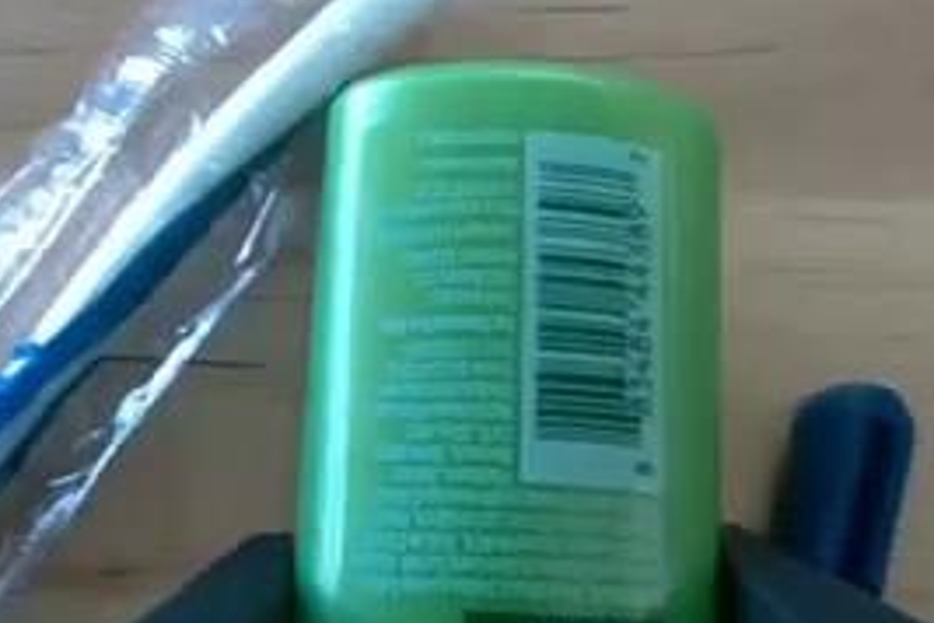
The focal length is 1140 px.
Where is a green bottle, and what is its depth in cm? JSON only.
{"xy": [508, 481], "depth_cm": 9.2}
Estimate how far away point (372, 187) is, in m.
0.099
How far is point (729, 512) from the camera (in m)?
0.119
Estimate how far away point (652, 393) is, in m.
0.095
